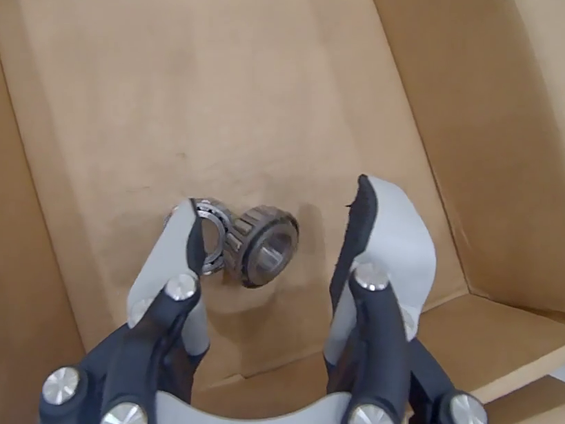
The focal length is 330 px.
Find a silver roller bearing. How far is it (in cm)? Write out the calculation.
Pixel: (263, 239)
Edges: (230, 273), (290, 213)
Size in pixels = √((290 − 230)² + (273 − 213)²) = 85 px
Real size ≈ 3.6 cm
Depth = focal length × real size ÷ size in pixels = 330 × 3.6 ÷ 85 = 14.0 cm
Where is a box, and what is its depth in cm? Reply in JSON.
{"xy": [112, 36], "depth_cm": 16.5}
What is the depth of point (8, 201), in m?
0.139
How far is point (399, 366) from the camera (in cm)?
6.5
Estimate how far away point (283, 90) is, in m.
0.169
